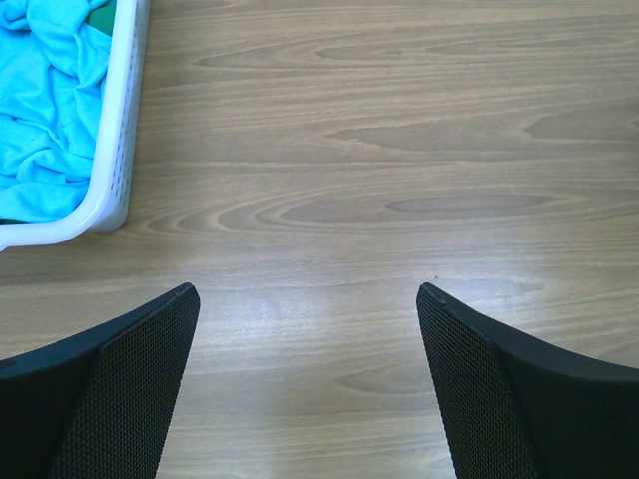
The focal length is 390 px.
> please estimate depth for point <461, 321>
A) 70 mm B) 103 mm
B
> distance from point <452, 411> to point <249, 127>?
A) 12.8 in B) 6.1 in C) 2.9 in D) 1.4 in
A
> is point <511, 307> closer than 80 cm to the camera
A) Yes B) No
A
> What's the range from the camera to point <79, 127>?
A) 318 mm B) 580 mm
A
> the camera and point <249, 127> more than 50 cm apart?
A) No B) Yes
A
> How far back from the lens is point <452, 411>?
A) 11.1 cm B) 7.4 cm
A
